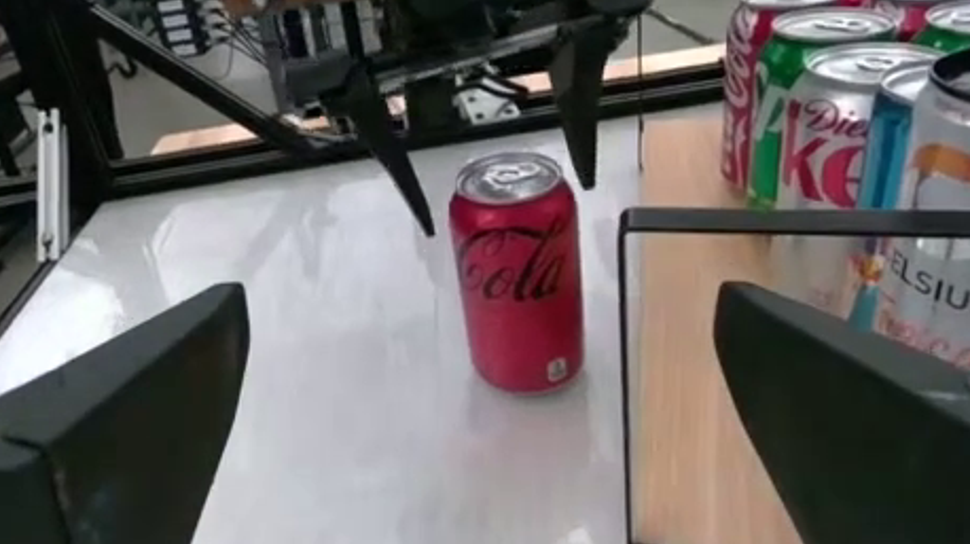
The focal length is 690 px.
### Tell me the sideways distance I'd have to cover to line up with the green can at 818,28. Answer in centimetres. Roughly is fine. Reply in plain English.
The off-center distance of the green can at 818,28 from the gripper centerline is 19 cm right.

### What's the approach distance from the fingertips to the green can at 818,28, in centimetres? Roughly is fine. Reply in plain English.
Measured along the approach axis, the fingertips are short of the green can at 818,28 by 26 cm.

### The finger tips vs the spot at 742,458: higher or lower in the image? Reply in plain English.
The finger tips are higher in the image.

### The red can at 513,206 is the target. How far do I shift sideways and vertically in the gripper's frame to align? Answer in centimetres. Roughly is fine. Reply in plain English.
The alignment correction needed for the red can at 513,206 in the gripper frame is 3 cm right and 6 cm down.

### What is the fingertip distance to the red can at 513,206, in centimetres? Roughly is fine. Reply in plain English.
The gap from the gripper tips to the red can at 513,206 is around 22 cm.

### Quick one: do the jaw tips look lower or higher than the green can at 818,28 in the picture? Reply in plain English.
The jaw tips are lower in the picture.

